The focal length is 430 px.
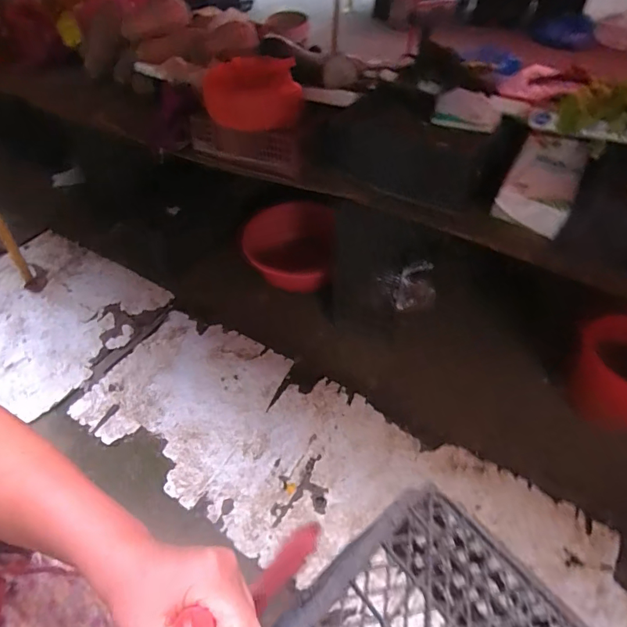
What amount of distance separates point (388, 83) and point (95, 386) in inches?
54.73

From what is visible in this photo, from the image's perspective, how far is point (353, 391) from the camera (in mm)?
1487

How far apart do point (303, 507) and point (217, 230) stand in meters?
1.169

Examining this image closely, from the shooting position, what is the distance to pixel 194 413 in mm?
1430

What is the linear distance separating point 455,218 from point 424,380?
59.4 centimetres

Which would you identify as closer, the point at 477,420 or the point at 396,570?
the point at 396,570

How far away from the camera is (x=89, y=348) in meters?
1.608

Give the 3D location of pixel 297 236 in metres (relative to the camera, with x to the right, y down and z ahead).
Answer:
(-0.074, -0.344, 1.882)

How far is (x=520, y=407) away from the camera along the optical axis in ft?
4.796

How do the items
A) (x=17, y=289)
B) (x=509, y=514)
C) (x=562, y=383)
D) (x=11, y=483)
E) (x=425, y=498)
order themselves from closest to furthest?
(x=11, y=483) → (x=425, y=498) → (x=509, y=514) → (x=562, y=383) → (x=17, y=289)

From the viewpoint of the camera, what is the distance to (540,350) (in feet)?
4.590

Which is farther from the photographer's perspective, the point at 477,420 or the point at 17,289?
the point at 17,289

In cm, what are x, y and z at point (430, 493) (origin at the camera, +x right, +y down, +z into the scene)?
(15.7, 24.2, 61.9)

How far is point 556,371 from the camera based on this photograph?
1.392 meters

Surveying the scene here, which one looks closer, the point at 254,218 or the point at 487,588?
the point at 487,588

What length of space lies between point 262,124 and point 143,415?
1045mm

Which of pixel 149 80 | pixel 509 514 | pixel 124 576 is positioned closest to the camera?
pixel 124 576

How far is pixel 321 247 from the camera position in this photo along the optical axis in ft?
6.231

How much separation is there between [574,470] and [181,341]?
1.363 meters

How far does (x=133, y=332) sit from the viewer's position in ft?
5.454

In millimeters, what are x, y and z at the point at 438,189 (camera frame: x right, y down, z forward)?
(318, -322, 1115)

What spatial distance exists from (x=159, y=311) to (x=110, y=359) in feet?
0.872

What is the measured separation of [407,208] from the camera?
45.78 inches
